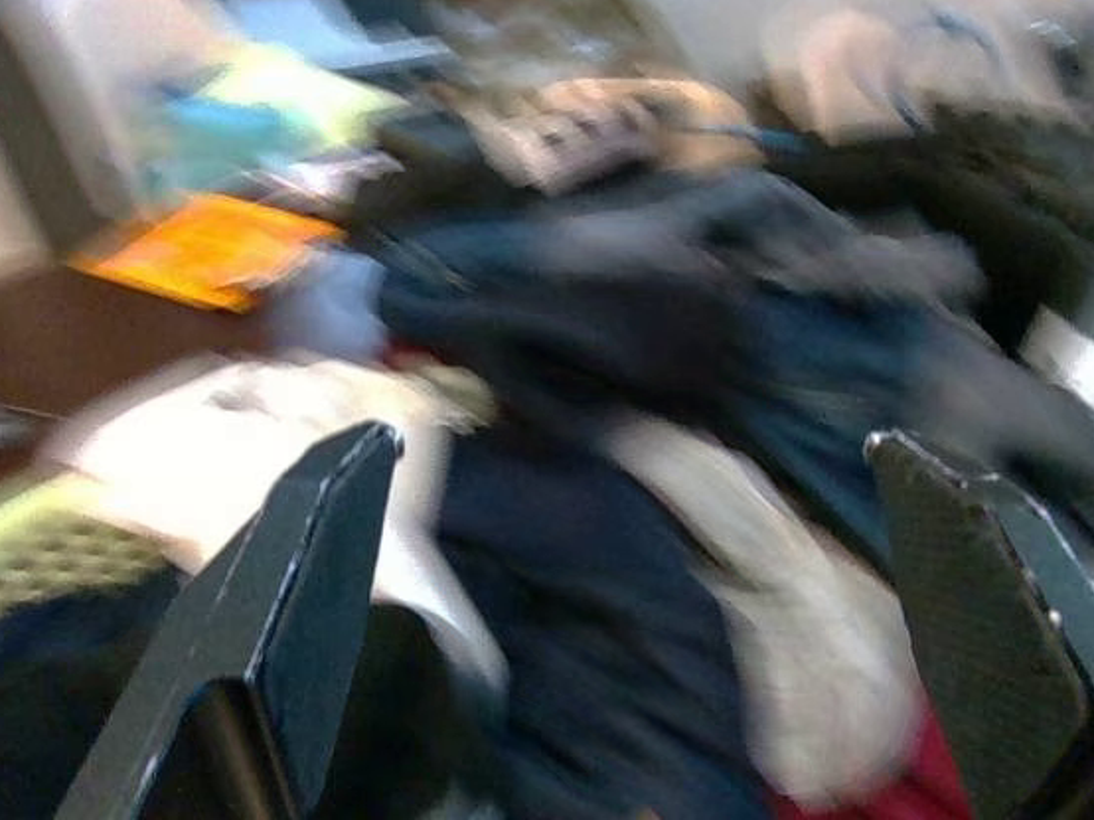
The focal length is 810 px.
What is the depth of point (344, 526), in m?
0.089
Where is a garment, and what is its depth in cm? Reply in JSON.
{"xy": [623, 726], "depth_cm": 22.3}
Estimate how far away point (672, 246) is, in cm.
29.7
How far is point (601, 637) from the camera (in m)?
0.234
